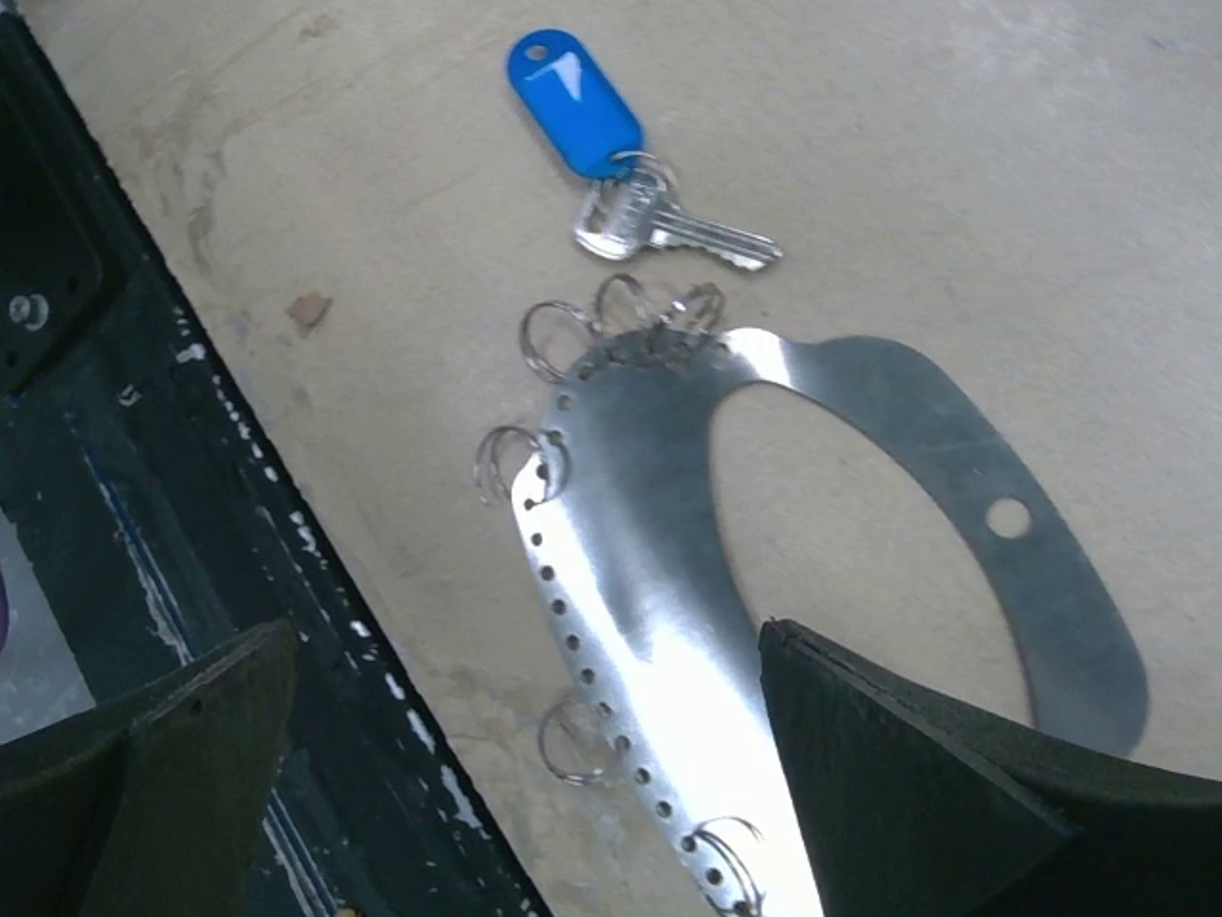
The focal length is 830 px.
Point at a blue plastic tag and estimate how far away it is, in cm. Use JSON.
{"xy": [581, 113], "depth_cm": 21.4}
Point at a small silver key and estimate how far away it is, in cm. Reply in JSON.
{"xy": [627, 220], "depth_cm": 21.3}
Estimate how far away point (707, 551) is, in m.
0.208
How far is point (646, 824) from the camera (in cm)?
21.5
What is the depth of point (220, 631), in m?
0.270
